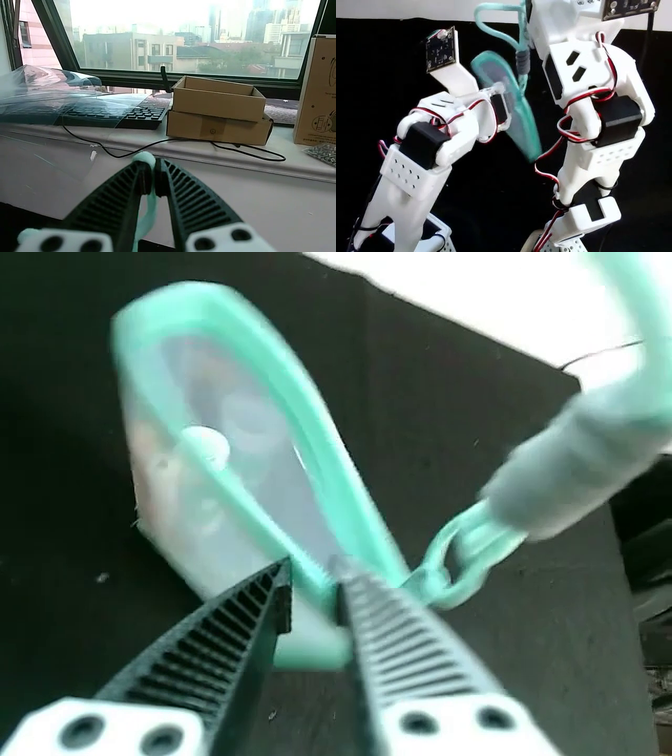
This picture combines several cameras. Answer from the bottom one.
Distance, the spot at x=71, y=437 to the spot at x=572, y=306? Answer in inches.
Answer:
19.4 in
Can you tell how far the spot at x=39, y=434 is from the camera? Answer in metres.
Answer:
0.259 m
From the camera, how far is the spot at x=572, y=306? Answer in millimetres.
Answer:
501 mm
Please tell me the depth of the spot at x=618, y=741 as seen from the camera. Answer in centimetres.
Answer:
46.6 cm
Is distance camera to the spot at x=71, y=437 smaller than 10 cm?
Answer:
No
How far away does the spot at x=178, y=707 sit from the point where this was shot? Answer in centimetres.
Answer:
8.3 cm
